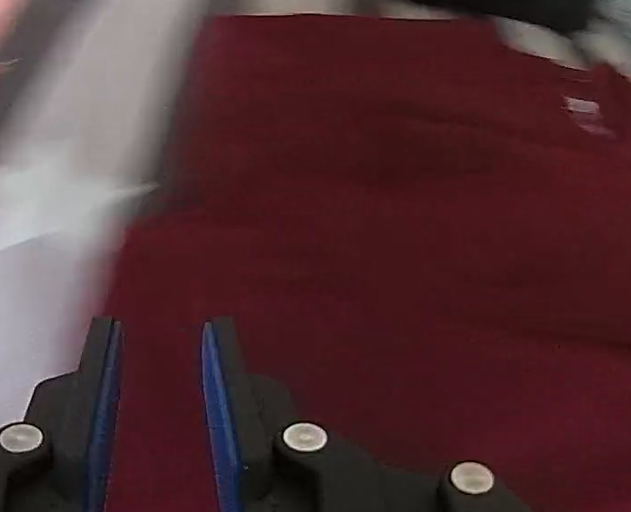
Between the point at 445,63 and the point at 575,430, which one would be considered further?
the point at 445,63

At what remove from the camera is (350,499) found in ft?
0.237

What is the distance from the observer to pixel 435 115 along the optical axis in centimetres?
27.7

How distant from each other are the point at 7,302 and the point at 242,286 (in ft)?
0.265

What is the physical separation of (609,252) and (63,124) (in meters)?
0.272

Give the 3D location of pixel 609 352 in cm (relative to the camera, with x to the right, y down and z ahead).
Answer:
(13.4, 4.5, 22.0)

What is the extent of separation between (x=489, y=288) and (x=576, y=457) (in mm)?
78

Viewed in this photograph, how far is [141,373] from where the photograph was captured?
0.159 m

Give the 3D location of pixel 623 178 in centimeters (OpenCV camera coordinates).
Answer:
(19.4, -3.9, 30.1)

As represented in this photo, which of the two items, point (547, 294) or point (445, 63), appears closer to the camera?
point (547, 294)

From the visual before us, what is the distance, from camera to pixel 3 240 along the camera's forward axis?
6.95 inches

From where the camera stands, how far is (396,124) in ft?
0.867

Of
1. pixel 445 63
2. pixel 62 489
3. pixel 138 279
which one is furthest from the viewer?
pixel 445 63

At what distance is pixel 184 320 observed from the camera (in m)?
0.174

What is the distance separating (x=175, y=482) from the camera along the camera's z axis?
0.470 ft

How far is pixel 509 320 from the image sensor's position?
0.700ft

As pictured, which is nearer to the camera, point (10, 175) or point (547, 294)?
point (10, 175)

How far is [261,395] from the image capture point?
0.310 feet

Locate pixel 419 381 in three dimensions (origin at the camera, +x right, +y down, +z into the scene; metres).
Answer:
(0.038, 0.043, 0.186)

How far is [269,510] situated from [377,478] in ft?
0.053

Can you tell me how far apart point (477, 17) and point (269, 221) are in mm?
284

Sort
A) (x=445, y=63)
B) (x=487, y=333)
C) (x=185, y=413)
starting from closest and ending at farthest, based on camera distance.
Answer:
(x=185, y=413) < (x=487, y=333) < (x=445, y=63)
